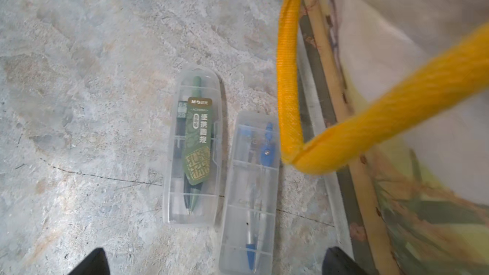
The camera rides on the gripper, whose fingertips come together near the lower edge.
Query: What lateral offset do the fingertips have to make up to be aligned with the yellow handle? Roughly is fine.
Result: right by 7 cm
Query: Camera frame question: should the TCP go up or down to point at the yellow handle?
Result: up
